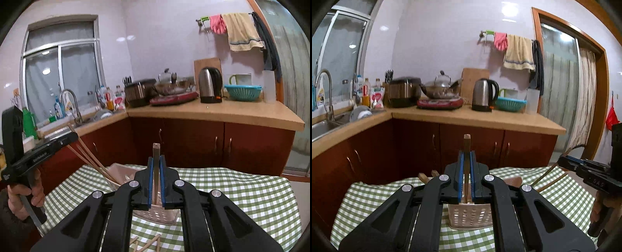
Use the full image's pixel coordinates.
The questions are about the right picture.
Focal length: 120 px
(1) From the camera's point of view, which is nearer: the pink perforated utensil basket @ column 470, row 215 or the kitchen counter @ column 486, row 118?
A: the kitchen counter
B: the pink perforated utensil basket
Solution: B
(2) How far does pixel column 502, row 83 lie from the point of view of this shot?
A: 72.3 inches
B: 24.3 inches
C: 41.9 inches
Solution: C
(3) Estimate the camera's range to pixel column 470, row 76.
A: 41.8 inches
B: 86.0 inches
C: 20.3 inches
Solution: A
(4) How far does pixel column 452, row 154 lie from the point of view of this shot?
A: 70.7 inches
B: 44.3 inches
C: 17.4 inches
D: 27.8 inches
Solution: D
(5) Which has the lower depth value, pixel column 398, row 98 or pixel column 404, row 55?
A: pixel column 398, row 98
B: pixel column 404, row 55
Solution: A
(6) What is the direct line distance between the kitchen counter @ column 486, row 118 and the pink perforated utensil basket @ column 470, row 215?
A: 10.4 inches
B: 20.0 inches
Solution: B
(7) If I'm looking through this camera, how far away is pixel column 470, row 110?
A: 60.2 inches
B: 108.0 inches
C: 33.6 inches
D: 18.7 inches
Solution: C
